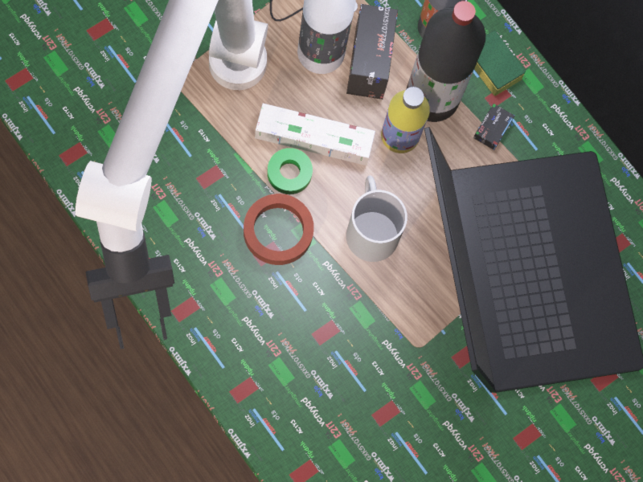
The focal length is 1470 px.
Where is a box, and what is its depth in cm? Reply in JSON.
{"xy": [493, 126], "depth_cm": 231.3}
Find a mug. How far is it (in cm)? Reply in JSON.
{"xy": [375, 223], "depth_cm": 227.1}
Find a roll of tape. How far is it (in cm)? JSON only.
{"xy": [283, 204], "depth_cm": 225.2}
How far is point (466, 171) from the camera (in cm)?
229.8
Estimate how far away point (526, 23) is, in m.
2.87
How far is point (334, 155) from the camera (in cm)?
229.1
